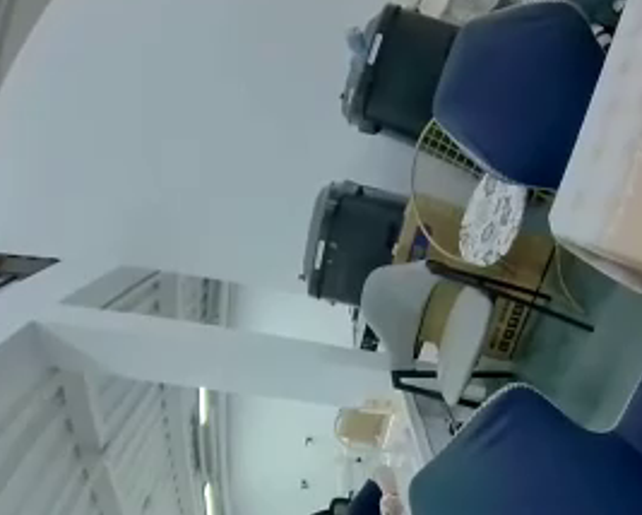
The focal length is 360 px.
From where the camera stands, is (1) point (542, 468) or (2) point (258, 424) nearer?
(1) point (542, 468)

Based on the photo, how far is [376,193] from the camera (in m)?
1.834

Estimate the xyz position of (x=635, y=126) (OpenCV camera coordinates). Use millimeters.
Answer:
(365, -204, 367)

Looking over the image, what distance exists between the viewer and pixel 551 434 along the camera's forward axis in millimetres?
394

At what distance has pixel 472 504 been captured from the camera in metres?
0.335

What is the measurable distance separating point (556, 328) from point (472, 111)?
976mm

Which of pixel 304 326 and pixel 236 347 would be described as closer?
pixel 236 347

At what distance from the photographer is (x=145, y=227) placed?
255.9 centimetres

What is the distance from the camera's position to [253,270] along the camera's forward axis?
2.541 metres

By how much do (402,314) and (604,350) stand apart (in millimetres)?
818

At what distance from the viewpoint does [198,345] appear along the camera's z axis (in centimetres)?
176.9

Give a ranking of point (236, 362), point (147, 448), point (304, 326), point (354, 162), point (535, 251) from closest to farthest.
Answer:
point (535, 251), point (236, 362), point (354, 162), point (147, 448), point (304, 326)

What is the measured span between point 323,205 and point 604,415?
147.0cm

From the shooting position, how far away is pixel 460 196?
2016mm

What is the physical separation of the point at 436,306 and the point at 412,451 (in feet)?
2.044

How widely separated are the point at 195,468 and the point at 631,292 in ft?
16.623

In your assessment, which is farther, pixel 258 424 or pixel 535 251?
pixel 258 424

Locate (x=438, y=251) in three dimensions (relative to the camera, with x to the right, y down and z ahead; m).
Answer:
(0.463, -0.040, 1.467)

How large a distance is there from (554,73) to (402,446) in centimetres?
138.7

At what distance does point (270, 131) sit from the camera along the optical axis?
92.92 inches

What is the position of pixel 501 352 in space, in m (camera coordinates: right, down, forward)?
(0.836, 0.415, 1.540)

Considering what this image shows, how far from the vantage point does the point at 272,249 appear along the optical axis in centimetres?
249.2

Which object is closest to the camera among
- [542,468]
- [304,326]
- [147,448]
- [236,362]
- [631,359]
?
[542,468]
